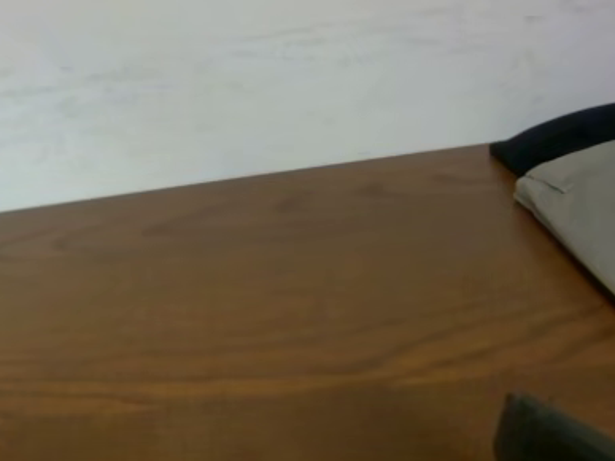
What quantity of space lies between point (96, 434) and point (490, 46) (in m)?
0.511

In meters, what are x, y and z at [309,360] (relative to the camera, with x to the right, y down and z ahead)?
(0.000, 0.086, 0.341)

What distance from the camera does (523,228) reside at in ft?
1.500

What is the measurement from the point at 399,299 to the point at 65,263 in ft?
1.045

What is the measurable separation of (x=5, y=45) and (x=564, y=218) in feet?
1.773

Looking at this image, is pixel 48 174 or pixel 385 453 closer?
pixel 385 453

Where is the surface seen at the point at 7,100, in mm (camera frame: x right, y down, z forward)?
(-324, -141, 523)

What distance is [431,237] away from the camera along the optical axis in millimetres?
459

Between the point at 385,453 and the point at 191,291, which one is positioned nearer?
the point at 385,453

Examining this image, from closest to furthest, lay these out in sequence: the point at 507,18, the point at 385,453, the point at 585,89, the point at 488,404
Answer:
the point at 385,453
the point at 488,404
the point at 507,18
the point at 585,89

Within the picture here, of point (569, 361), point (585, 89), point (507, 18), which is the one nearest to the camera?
point (569, 361)

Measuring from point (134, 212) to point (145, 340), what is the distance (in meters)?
0.229

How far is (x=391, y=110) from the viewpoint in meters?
0.577

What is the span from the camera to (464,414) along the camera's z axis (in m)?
0.295

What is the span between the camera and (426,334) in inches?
13.93

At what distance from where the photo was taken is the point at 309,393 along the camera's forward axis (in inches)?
12.44

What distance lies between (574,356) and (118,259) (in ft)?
1.230

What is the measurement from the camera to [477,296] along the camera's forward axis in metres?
0.385

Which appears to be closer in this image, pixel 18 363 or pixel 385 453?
pixel 385 453

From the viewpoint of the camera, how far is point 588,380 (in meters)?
0.309

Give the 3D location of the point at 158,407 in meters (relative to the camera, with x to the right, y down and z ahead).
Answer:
(-0.094, 0.112, 0.313)

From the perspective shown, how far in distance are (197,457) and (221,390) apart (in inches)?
1.98

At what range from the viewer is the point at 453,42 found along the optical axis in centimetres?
55.0
